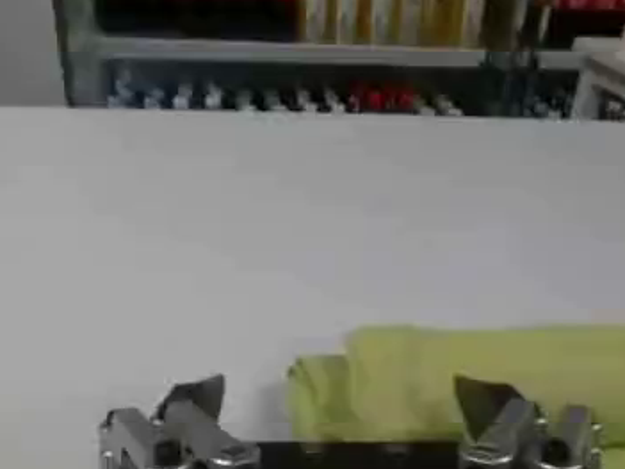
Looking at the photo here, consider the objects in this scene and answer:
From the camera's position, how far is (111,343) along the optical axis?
0.977ft

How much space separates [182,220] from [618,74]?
103.8 cm

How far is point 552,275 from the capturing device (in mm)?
383

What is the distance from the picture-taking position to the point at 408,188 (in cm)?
49.4

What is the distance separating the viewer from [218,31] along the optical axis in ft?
4.246

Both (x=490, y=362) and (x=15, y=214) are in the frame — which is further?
(x=15, y=214)

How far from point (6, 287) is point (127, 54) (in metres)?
1.045

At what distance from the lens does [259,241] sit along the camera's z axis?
0.401m

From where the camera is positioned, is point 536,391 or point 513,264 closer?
point 536,391

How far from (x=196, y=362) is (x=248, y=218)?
15.8 cm

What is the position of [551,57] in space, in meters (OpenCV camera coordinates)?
(0.563, -0.415, 1.392)

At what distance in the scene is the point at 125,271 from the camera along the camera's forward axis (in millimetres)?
357

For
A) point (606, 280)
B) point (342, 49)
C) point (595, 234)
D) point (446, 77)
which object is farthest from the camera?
point (446, 77)

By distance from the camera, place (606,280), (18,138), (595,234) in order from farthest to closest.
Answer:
1. (18,138)
2. (595,234)
3. (606,280)

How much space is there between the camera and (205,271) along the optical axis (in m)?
0.363

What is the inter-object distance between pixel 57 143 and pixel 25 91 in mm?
1533

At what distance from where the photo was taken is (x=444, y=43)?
137.9 centimetres

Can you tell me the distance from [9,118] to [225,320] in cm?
39.7

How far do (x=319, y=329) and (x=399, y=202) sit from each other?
179mm

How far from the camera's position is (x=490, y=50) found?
1.369 meters

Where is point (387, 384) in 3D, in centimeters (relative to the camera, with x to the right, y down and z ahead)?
(3.3, 6.7, 26.1)

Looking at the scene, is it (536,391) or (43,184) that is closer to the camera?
(536,391)

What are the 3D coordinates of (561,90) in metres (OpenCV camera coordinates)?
(0.661, -0.382, 1.565)
